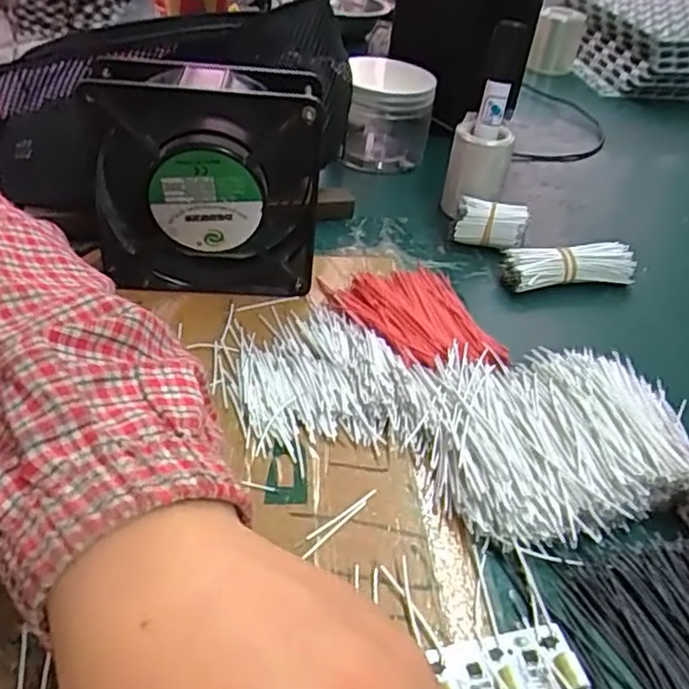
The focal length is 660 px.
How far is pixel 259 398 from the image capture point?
32.6 cm

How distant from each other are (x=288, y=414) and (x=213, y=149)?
143mm

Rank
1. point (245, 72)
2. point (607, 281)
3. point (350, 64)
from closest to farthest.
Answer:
point (245, 72) → point (607, 281) → point (350, 64)

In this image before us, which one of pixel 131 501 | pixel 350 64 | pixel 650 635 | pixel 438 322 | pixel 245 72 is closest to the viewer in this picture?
pixel 131 501

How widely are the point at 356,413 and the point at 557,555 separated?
110mm

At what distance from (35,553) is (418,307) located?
0.857ft

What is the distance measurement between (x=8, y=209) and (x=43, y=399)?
0.402 feet

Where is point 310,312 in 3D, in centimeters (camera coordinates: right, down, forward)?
(-2.0, -1.9, 38.5)

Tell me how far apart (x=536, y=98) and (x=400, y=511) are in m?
0.573

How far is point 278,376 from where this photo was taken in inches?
13.36

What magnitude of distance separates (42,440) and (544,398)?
0.754ft

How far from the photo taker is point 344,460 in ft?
1.000

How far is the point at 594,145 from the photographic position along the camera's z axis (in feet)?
1.975

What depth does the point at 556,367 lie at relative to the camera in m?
0.332

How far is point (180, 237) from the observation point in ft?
1.211

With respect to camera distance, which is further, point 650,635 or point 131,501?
point 650,635

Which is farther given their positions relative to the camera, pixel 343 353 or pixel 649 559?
pixel 343 353

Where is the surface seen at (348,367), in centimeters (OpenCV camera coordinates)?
(0.2, 1.2, 34.3)

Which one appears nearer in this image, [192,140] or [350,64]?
[192,140]

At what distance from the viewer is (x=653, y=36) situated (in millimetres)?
683

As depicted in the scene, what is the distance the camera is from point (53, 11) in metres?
1.028

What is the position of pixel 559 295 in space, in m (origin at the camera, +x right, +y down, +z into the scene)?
(0.143, -0.033, 0.436)

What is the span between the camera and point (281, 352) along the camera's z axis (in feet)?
1.160
